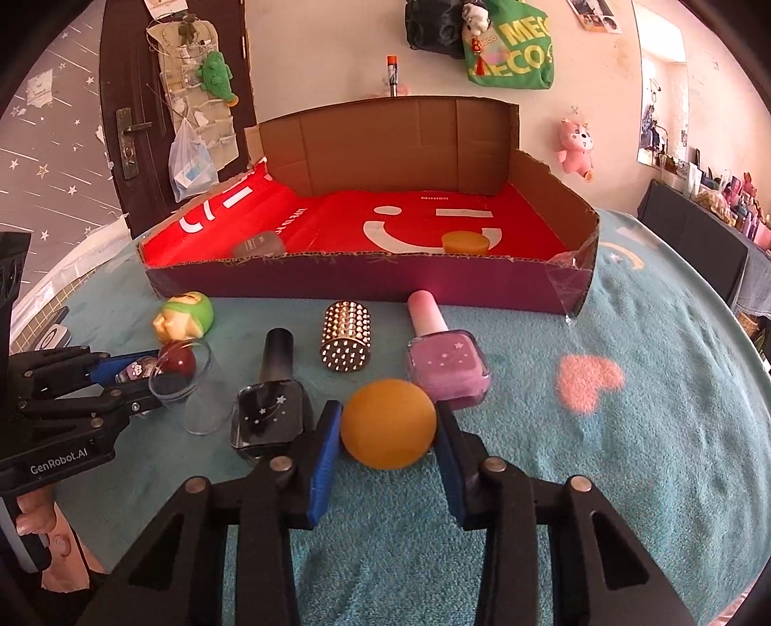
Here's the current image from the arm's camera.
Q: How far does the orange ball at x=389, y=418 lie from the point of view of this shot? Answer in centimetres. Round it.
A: 11 centimetres.
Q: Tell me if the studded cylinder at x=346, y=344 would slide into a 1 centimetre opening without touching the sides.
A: Nope
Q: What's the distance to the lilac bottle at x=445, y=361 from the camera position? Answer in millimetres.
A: Maybe 130 millimetres.
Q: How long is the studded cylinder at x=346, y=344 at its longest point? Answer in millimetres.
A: Best guess, 38 millimetres.
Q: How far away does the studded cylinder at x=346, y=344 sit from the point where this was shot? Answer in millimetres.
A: Depth: 141 millimetres.
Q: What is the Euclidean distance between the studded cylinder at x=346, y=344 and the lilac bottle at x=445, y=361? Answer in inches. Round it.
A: That's roughly 2 inches.
